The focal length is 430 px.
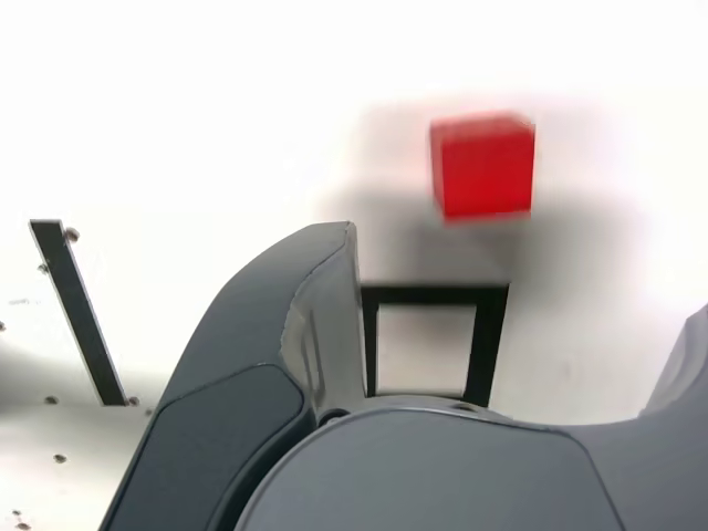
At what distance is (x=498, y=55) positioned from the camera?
20.5cm

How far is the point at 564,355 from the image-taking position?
28.2 cm

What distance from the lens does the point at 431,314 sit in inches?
10.75

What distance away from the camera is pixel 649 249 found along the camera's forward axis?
246mm

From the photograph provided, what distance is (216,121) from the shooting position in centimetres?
22.5

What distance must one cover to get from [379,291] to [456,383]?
0.297 ft

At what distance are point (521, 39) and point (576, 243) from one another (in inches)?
4.54

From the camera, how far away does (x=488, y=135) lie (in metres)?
0.19

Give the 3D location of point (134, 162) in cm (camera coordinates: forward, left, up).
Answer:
(23.7, 11.9, 5.8)

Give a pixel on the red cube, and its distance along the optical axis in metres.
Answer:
[483,166], 0.192 metres

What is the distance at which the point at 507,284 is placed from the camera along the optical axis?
0.26 m

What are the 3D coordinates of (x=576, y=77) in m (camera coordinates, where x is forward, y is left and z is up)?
(0.207, -0.110, 0.091)

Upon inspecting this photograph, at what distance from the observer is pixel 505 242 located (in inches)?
9.77

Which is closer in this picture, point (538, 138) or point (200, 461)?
point (200, 461)

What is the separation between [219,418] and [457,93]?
0.644 feet

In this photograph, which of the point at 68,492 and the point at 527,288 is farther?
the point at 68,492

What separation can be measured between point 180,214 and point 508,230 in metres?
0.19

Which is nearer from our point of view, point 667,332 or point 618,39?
point 618,39
